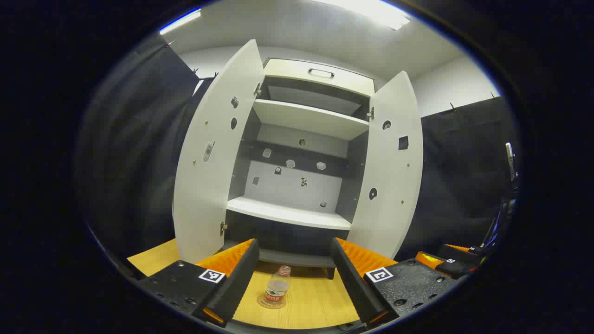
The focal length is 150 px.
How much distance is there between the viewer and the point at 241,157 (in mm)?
575

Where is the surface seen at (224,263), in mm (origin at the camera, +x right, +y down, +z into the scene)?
(-56, 84, 84)

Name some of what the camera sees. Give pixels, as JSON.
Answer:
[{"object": "desk", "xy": [316, 301]}]

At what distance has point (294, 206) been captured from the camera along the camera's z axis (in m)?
0.75

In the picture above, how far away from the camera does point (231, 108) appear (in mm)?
348

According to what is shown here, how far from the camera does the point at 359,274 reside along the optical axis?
2.73 inches

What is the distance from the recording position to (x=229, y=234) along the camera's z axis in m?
0.50

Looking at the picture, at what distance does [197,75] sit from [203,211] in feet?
4.55

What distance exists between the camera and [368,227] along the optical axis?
370 mm

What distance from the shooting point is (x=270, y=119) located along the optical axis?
0.69 meters

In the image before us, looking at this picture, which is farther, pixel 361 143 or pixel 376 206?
pixel 361 143

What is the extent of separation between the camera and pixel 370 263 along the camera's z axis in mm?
81

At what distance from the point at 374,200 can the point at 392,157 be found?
0.15 m

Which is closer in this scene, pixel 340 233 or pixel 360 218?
pixel 360 218

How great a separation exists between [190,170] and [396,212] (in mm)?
458

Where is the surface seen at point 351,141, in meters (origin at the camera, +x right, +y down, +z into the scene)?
(0.293, -0.171, 0.744)

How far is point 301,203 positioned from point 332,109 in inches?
24.17

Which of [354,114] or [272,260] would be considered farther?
[354,114]
